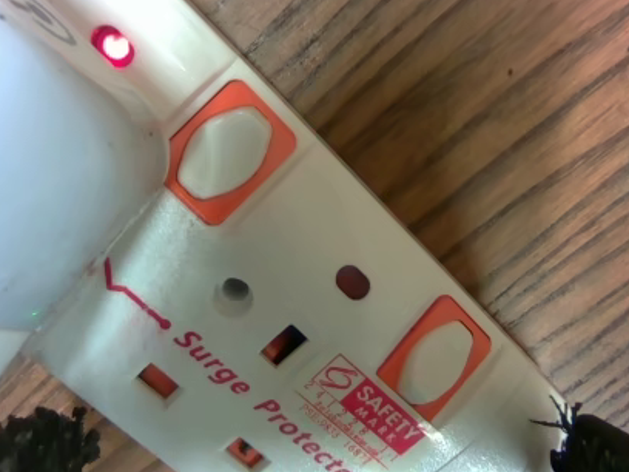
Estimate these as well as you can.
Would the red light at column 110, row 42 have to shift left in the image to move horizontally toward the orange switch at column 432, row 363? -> no
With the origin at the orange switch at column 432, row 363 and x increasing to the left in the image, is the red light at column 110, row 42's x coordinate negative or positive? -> positive
